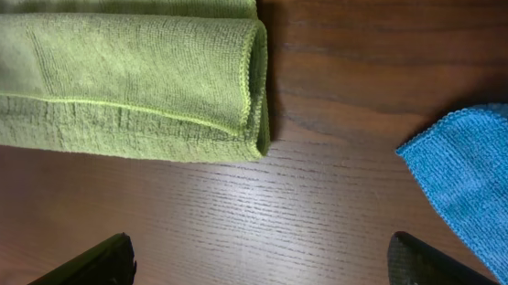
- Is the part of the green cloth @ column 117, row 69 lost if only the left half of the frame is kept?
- no
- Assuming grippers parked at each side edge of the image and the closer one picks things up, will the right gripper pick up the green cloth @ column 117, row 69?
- no
